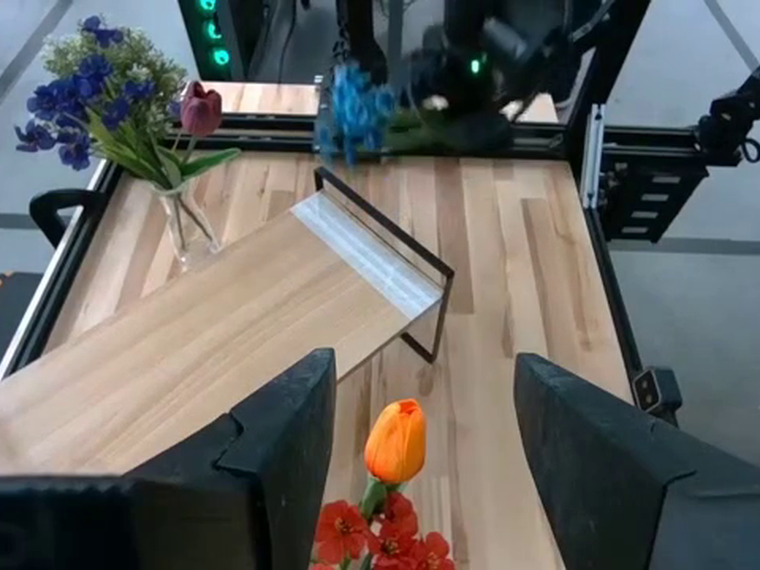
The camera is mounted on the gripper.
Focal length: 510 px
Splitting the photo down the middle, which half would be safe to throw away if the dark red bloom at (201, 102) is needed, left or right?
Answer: right
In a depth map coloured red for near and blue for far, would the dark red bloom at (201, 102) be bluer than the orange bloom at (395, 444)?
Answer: yes
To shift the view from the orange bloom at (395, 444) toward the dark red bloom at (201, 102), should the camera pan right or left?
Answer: left
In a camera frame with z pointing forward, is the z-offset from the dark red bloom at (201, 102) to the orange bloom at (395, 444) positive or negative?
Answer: negative
